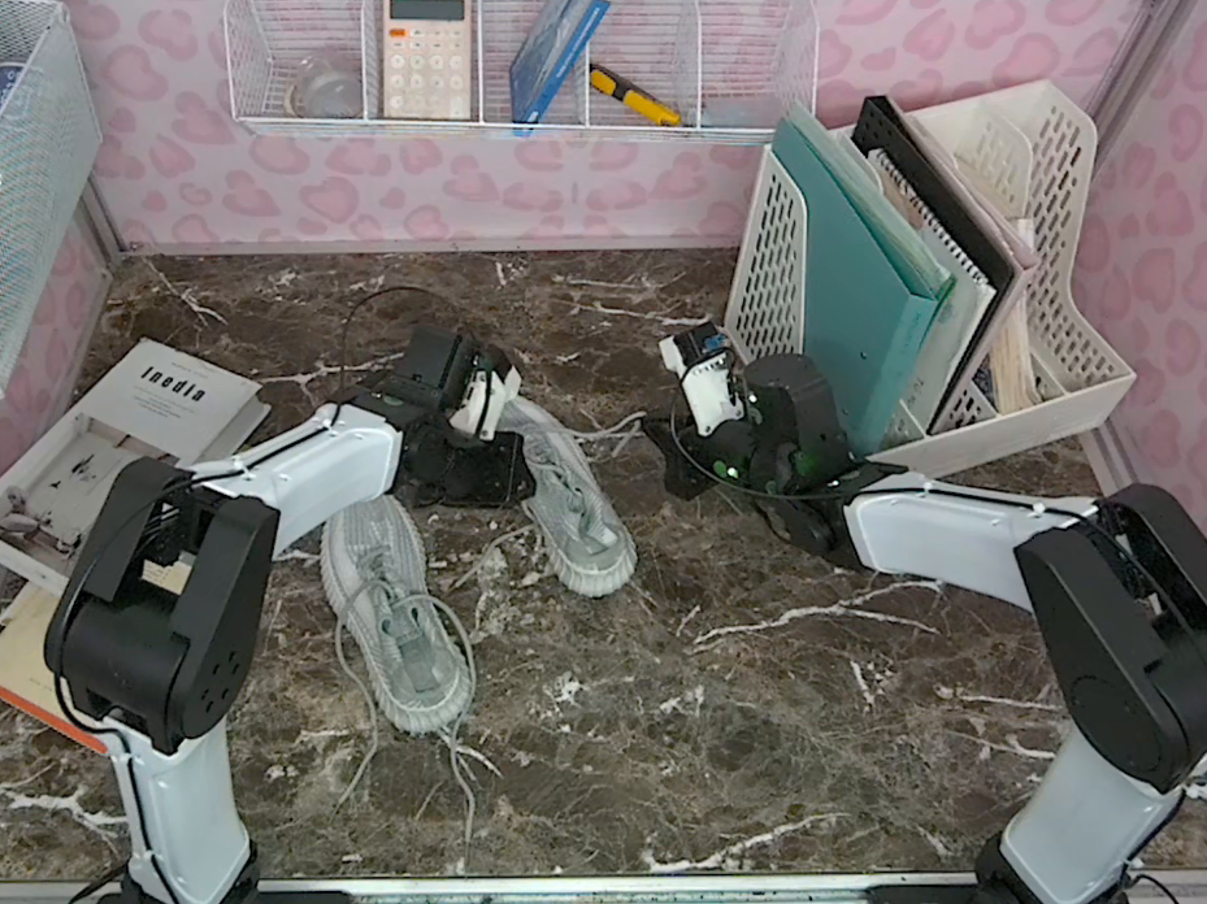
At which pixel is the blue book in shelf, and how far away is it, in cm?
(571, 14), 89.3 cm
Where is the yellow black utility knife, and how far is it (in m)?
(645, 101), 0.992 m
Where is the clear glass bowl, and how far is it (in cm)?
(328, 94), 94.6 cm
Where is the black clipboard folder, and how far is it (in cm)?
(882, 127), 91.0 cm
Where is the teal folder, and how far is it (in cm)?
(878, 287), 78.5 cm
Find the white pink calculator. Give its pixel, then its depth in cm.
(426, 38), 96.4 cm
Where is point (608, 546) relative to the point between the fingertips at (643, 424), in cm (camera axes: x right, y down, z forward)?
-3.7, 11.2, -3.1
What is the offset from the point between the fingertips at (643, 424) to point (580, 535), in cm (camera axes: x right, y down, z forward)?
-6.4, 10.0, -3.8
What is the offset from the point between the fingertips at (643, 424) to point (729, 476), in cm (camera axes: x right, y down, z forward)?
5.9, 3.3, -11.6
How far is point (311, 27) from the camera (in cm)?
100.2
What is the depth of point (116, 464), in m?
0.978
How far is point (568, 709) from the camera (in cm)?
87.1
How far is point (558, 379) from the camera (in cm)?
110.4
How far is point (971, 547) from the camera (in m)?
0.587
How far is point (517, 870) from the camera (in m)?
0.786
